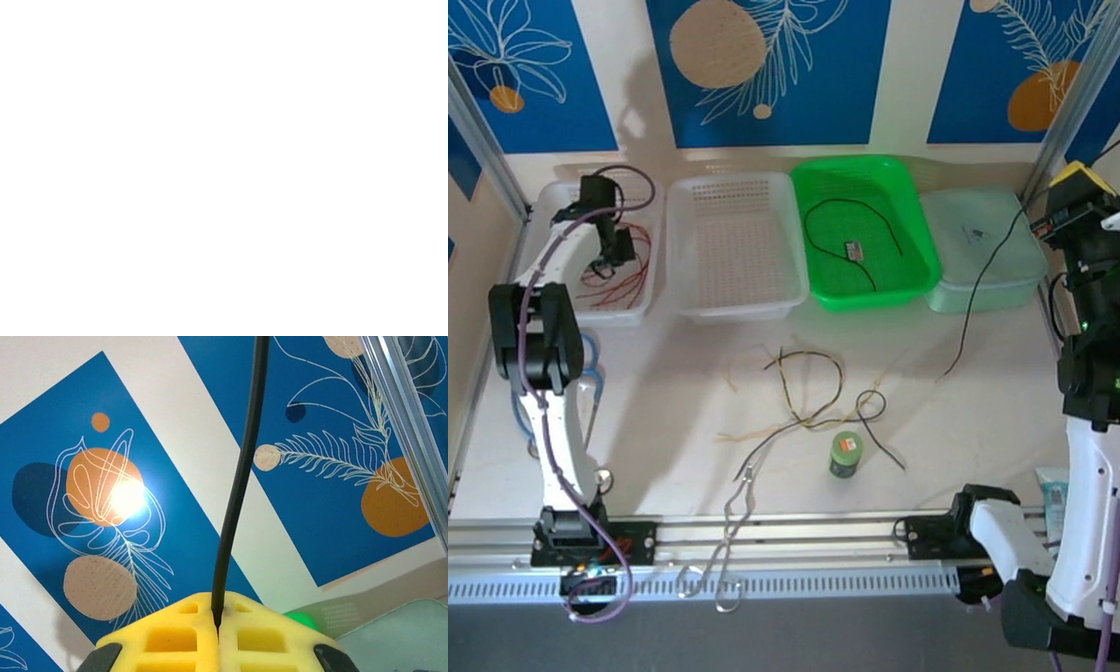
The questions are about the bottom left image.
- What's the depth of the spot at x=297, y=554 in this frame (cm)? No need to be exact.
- approx. 65 centimeters
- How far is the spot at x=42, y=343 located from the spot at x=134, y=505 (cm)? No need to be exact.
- approx. 33 centimeters
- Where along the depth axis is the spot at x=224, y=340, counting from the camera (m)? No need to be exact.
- approx. 0.51 meters
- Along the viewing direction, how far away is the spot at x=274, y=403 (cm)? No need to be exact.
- approx. 54 centimeters
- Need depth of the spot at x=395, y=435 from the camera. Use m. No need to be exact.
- approx. 0.56 meters
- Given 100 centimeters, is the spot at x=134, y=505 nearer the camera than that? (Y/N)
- Y
